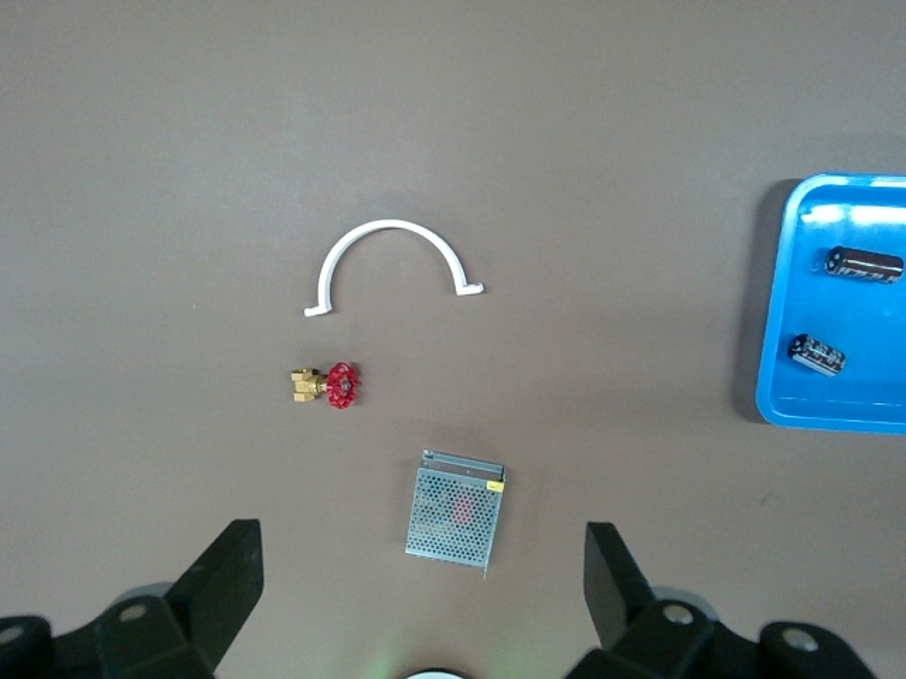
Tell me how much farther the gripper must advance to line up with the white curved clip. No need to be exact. About 44 centimetres
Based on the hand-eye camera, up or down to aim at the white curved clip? Up
